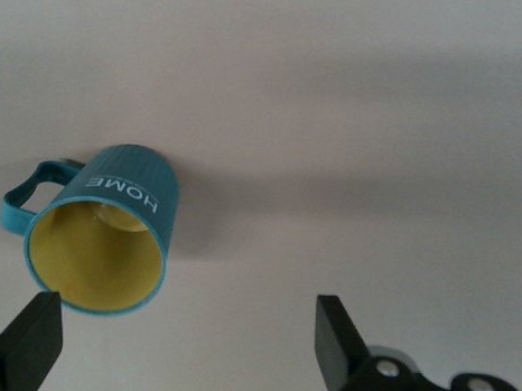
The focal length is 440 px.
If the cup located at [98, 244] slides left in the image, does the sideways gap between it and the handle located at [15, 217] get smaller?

yes

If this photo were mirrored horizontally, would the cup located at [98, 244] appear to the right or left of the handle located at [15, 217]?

left

